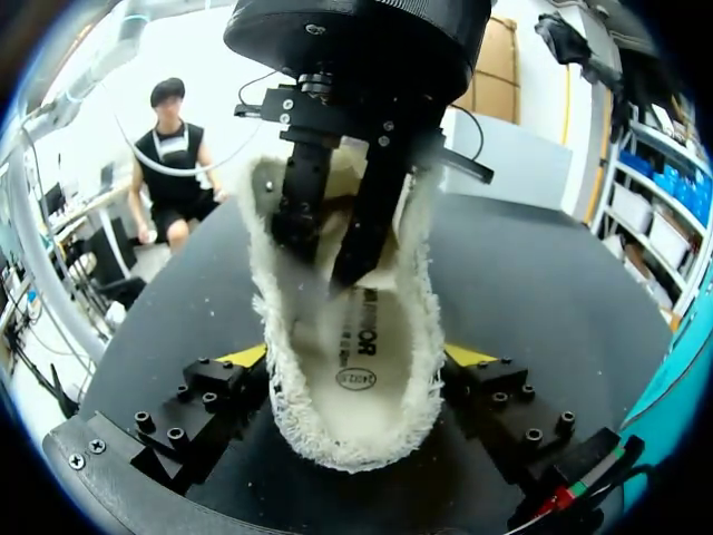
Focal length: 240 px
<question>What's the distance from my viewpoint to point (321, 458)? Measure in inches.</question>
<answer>2.4 inches</answer>
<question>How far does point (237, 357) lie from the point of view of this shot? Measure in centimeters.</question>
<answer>8.8 centimeters</answer>
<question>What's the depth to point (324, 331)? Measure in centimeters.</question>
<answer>11.8 centimeters</answer>
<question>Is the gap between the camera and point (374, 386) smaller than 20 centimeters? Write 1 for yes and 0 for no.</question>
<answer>1</answer>
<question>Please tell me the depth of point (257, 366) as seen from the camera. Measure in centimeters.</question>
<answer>8.6 centimeters</answer>
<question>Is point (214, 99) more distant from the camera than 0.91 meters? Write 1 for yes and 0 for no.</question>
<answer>1</answer>
